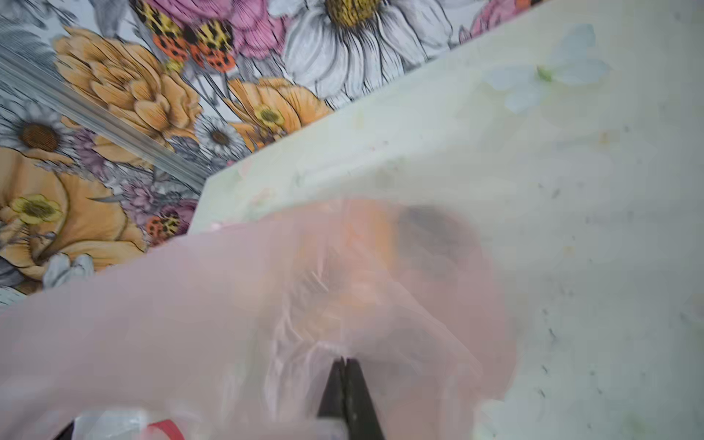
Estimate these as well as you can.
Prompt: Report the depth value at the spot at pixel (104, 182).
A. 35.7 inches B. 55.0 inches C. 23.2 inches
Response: C

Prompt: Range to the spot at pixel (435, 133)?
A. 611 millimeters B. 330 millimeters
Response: B

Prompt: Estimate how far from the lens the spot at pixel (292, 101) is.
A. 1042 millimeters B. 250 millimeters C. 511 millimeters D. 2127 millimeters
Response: C

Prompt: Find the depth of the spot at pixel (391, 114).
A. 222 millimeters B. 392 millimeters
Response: B

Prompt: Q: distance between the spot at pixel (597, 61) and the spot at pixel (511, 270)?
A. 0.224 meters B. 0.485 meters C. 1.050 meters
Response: A

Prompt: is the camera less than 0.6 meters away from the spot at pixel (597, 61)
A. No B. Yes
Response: B

